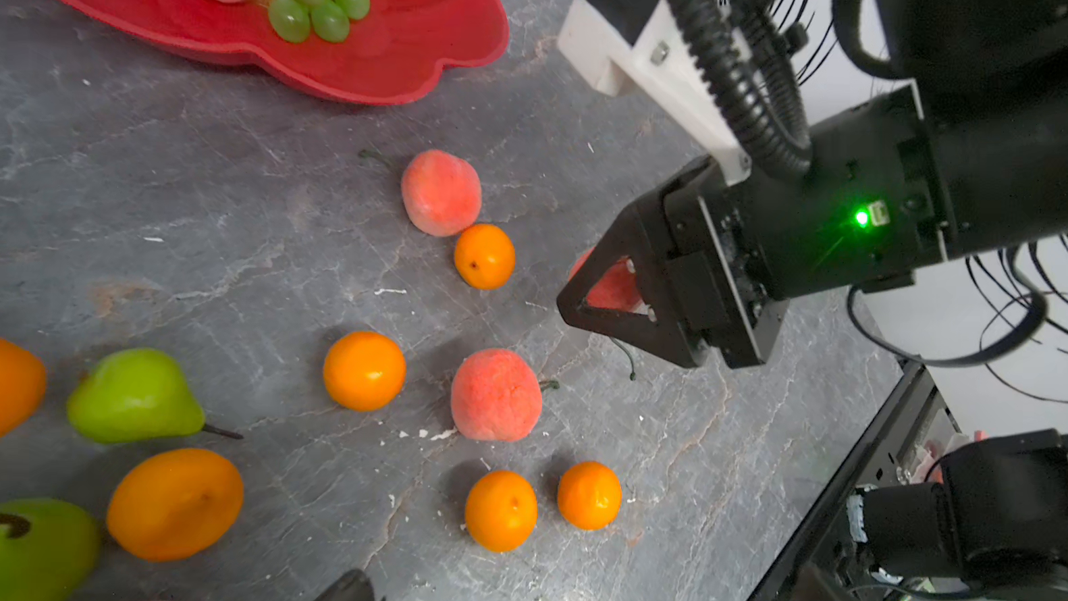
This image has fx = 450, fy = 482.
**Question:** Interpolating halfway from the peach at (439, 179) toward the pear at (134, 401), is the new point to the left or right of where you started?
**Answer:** Left.

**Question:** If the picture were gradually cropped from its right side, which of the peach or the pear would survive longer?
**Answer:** The pear.

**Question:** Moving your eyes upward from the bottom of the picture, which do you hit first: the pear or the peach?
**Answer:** The pear.

